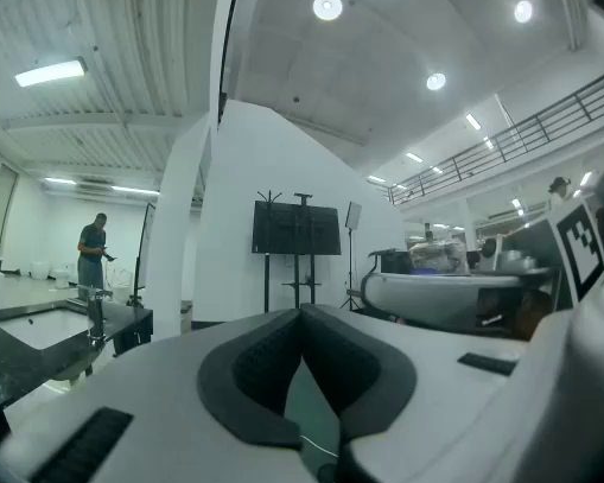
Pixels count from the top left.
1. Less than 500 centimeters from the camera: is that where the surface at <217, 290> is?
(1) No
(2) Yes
(2) Yes
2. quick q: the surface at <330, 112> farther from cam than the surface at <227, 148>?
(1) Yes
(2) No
(1) Yes
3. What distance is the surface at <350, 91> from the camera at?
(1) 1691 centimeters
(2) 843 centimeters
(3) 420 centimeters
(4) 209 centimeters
(3) 420 centimeters
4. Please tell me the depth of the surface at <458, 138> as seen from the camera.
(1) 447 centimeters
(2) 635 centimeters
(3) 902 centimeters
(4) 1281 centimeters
(1) 447 centimeters
